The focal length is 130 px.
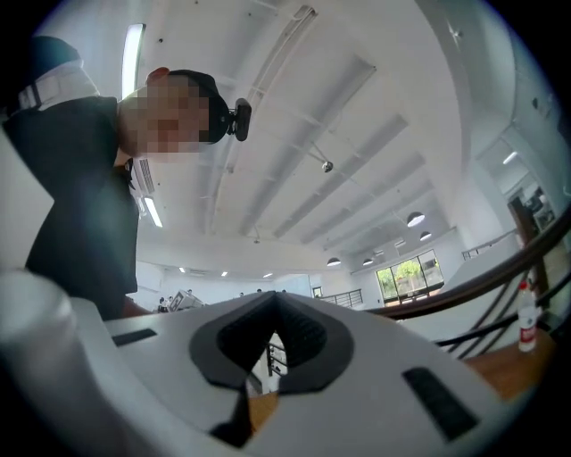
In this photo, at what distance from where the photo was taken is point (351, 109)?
1780 millimetres

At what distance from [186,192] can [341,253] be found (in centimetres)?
746.0

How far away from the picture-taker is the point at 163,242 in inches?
140.93

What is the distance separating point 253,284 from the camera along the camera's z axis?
232.07 inches

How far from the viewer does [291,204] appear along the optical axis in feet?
14.07

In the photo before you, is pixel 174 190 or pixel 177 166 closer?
pixel 177 166

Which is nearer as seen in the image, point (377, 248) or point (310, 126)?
point (310, 126)

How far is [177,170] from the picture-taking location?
7.920 feet

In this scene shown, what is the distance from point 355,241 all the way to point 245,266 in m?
5.37

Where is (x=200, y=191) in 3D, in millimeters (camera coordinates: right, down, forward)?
(-2034, -903, 3059)

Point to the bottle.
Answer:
(528, 323)

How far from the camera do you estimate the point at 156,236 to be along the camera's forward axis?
11.481ft

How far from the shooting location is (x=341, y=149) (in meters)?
2.70

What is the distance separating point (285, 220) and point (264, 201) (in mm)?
1457

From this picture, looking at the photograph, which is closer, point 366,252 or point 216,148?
point 216,148

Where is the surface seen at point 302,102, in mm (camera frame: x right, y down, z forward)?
(375, -2122, 1786)

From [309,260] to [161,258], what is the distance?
571.5 cm

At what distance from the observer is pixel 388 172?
3.20 m
